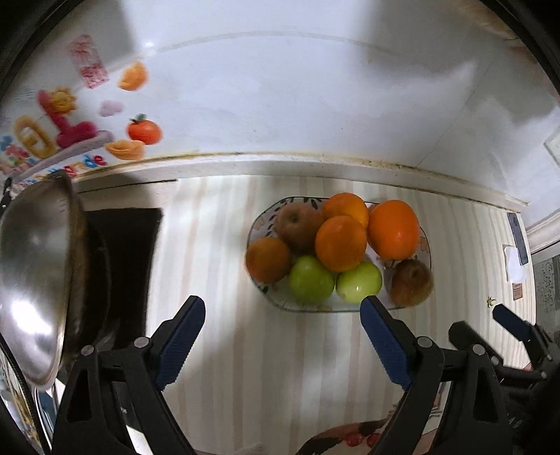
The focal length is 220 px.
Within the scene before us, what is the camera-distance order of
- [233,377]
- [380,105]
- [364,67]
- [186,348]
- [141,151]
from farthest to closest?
[141,151] > [233,377] > [380,105] > [364,67] > [186,348]

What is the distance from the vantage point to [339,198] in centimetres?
26.8

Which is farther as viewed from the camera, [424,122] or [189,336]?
[424,122]

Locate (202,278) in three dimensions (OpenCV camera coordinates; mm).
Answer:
(-113, 59, 289)

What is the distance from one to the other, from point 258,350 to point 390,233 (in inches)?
9.08

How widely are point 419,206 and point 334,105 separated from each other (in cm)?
25.0

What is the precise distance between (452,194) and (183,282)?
0.538 metres

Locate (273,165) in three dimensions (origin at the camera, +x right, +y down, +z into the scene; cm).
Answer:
(-1.2, -11.2, 32.2)

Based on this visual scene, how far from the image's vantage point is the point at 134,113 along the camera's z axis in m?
0.205

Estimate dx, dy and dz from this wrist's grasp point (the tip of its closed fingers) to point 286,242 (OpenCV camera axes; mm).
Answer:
(6, -29, 125)

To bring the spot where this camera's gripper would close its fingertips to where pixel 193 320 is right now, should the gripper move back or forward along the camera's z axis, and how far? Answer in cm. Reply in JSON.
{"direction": "back", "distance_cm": 3.4}

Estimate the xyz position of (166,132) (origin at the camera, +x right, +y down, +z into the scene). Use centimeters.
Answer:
(-16.7, -15.3, 25.3)

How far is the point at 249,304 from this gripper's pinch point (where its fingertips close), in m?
0.166

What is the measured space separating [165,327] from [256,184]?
289mm

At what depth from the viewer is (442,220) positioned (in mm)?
331

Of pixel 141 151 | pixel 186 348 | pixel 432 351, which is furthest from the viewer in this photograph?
pixel 141 151

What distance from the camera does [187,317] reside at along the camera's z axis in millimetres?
90

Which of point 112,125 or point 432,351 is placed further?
point 112,125

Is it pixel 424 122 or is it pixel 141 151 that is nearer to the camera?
pixel 424 122

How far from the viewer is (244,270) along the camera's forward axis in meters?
0.295

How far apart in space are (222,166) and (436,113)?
0.330 meters

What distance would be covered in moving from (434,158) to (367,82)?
0.652ft

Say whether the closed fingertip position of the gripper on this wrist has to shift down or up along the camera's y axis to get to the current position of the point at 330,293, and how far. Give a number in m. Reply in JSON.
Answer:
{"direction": "down", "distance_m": 0.033}

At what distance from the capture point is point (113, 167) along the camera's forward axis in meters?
0.304

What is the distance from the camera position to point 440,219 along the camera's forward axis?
1.088 ft

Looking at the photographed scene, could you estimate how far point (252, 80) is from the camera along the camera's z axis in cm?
18.7

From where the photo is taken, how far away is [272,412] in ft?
0.746
